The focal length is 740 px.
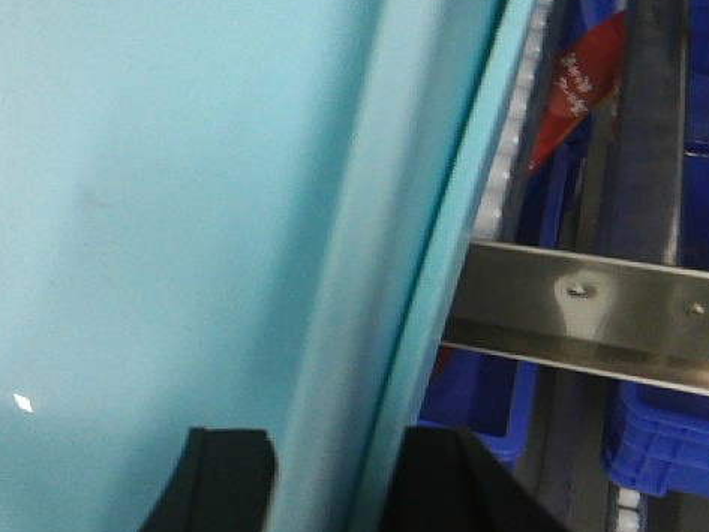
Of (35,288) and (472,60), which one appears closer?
(472,60)

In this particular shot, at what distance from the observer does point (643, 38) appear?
19.28 inches

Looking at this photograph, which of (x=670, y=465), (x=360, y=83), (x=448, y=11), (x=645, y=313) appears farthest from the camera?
(x=670, y=465)

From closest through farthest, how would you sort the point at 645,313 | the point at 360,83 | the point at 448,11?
the point at 448,11 → the point at 360,83 → the point at 645,313

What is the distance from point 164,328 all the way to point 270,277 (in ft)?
0.097

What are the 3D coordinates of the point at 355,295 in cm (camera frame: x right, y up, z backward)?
(0.0, -0.4, -10.9)

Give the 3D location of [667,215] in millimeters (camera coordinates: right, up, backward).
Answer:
(160, 26, -389)

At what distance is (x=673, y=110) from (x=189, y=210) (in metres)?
0.359

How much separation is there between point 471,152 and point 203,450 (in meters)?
0.062

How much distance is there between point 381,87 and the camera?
10.6 centimetres

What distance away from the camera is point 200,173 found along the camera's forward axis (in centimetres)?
17.4

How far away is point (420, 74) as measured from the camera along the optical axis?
0.105 meters

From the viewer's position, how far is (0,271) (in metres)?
0.187

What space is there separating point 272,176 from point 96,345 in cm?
6.0

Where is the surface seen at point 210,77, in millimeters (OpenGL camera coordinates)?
(-34, 44, -174)

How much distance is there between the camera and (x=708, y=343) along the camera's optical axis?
1.188 ft

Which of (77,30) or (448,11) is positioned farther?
(77,30)

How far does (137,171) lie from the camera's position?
0.583 ft

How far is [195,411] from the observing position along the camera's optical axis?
0.173m

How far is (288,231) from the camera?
170 millimetres

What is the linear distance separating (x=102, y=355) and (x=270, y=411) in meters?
0.045

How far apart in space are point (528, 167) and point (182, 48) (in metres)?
0.335

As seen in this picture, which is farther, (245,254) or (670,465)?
(670,465)
